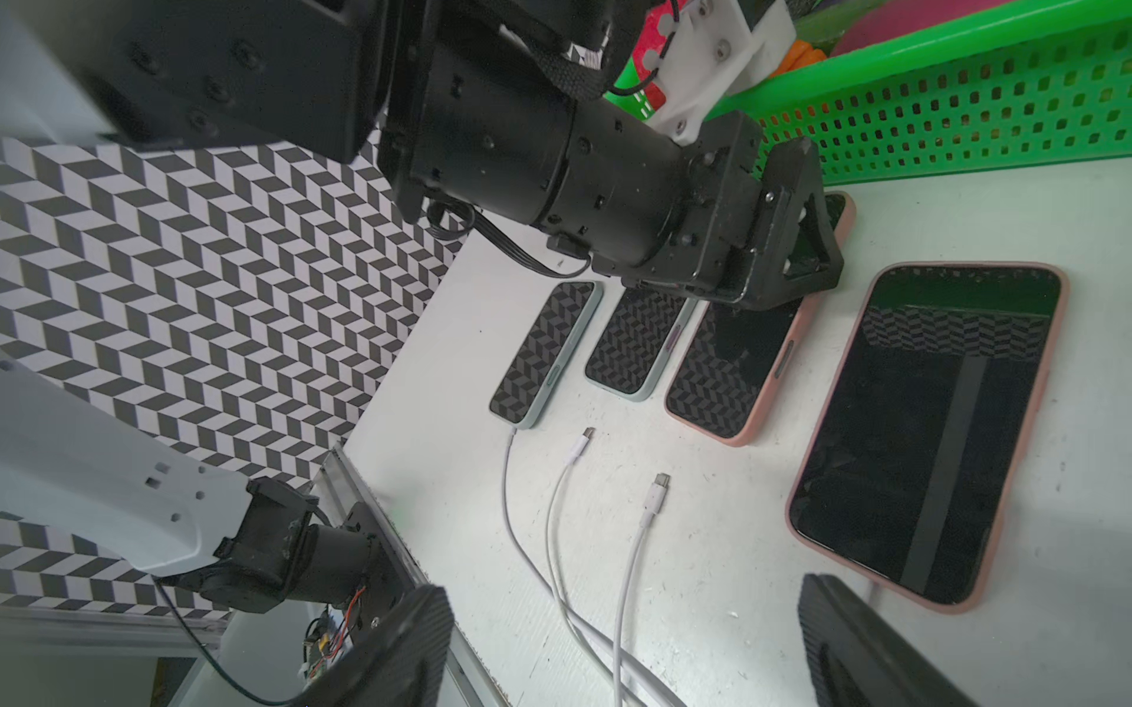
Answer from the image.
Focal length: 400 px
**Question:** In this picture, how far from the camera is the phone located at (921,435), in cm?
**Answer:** 17.1 centimeters

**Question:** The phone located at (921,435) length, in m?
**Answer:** 0.148 meters

